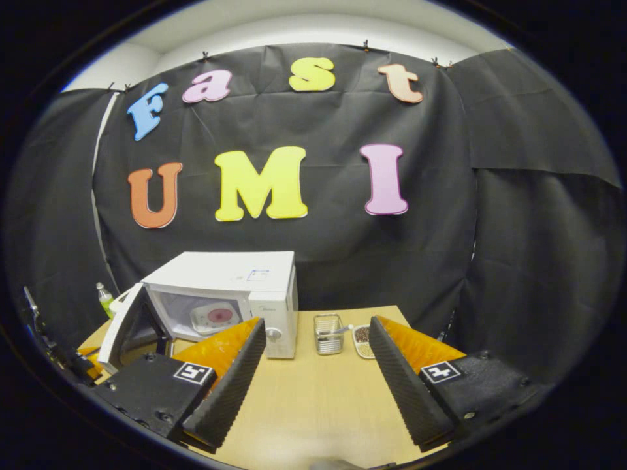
> Please tell me the depth of point (x=383, y=153) as seen from the camera. Reply in plain English.
From the viewpoint of this photo, point (x=383, y=153) is 68 cm away.
> Range to point (x=235, y=93)? Reply in plain English.
The distance between the lens and point (x=235, y=93) is 62 cm.
> What's the distance to point (x=428, y=316) from the camera position? Reply in plain English.
The distance between the lens and point (x=428, y=316) is 80 cm.
> depth from camera for point (x=204, y=329)
Reply in plain English.
The camera sees point (x=204, y=329) at a depth of 50 cm.
